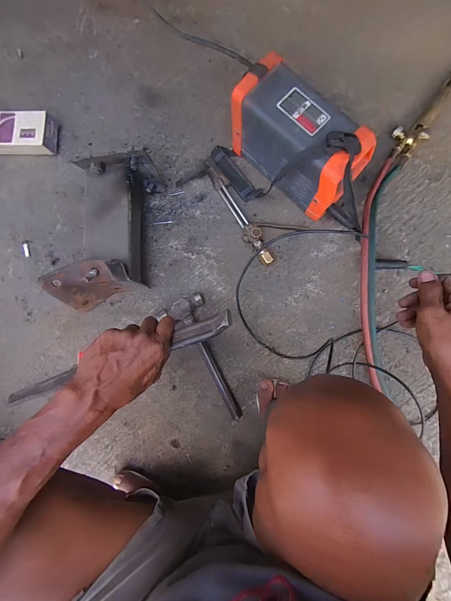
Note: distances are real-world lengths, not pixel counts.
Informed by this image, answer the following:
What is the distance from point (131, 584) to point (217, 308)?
43.0 cm

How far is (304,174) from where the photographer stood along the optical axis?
1.584 ft

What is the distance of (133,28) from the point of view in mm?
653

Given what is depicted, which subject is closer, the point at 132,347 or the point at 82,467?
the point at 132,347

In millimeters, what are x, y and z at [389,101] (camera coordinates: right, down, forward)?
(362, -439, 609)

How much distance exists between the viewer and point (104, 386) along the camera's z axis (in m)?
0.30

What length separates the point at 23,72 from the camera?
0.68 meters

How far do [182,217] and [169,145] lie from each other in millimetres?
173

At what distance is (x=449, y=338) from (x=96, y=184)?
637 millimetres

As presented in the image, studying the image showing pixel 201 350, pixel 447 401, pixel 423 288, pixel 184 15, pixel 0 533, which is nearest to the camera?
pixel 0 533

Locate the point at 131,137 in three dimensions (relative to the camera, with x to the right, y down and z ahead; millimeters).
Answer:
(-218, -381, 644)

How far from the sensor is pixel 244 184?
2.024 ft

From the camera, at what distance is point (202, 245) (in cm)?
61.5

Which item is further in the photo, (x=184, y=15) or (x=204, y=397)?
(x=184, y=15)

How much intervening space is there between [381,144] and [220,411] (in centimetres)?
67.4

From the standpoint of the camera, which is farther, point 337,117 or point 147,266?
point 147,266

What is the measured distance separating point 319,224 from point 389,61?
1.328 ft

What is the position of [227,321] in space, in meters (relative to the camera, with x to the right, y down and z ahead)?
(0.002, 0.024, 0.313)

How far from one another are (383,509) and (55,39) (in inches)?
40.30

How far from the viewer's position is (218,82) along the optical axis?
25.00 inches

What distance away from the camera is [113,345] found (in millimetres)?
325

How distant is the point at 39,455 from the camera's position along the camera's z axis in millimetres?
265

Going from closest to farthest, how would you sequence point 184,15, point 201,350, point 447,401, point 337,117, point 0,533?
point 0,533 → point 447,401 → point 337,117 → point 201,350 → point 184,15
